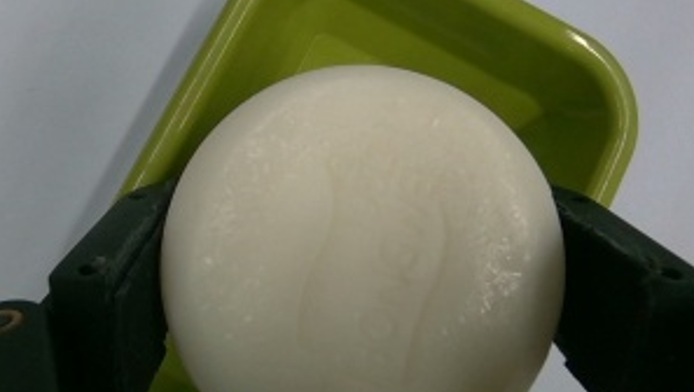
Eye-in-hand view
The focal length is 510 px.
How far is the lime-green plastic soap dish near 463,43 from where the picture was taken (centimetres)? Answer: I'd estimate 12.5cm.
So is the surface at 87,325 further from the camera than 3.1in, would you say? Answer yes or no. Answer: No.
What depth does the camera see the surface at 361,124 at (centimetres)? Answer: I'd estimate 7.5cm.
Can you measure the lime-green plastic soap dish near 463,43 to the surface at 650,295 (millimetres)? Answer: I get 76mm.
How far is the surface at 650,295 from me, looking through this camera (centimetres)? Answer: Maybe 7.0cm.
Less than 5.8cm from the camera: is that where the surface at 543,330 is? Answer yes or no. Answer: No.
